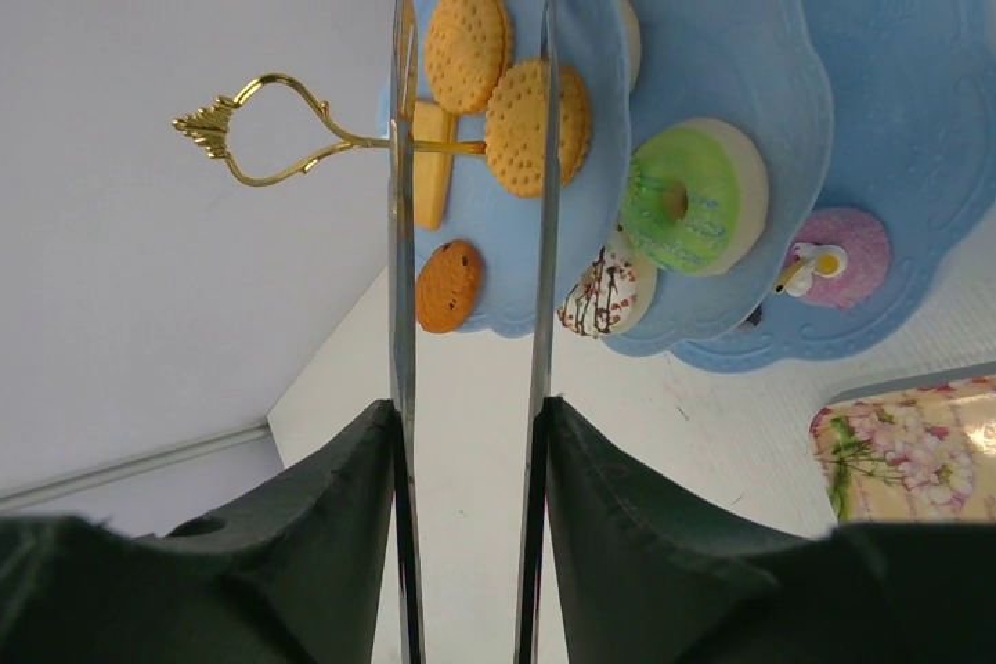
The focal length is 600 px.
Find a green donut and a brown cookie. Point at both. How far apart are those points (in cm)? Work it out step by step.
Green donut: at (696, 165), depth ~ 24.3 cm
Brown cookie: at (447, 287), depth ~ 25.9 cm
Gap in the image plane ~ 11.3 cm
Depth gap = 25.9 - 24.3 = 1.6 cm
Straight-line distance = sqrt(gap in the image plane**2 + depth gap**2) = sqrt(11.3**2 + 1.6**2) = 11.4 cm
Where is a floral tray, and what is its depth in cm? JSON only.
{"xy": [941, 453], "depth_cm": 31.4}
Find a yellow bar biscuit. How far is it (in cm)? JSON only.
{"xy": [436, 125], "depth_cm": 25.5}
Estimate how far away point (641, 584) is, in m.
0.062
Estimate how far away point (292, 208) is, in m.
0.515
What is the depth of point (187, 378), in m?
0.763
